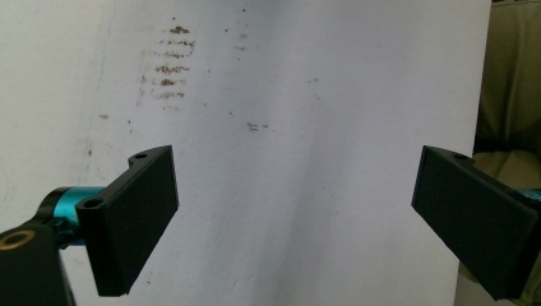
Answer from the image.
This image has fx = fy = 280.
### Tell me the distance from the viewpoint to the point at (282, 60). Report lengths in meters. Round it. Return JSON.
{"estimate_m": 0.22}

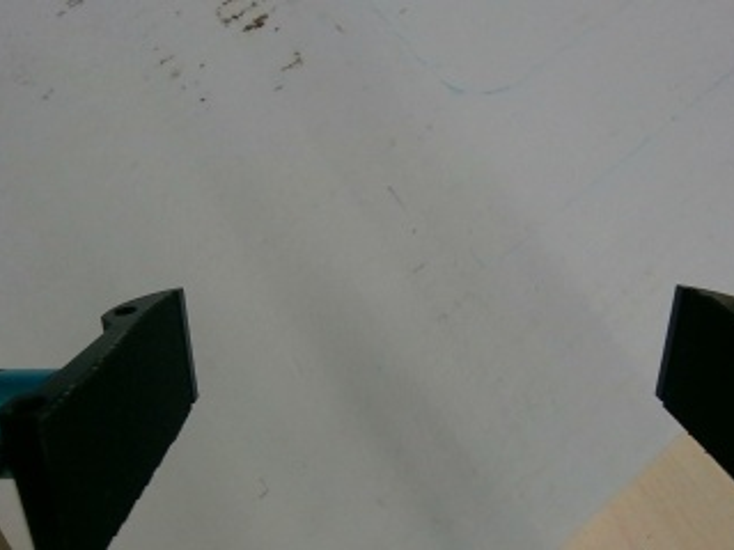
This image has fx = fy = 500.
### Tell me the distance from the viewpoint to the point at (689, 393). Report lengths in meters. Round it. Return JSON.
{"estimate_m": 0.09}

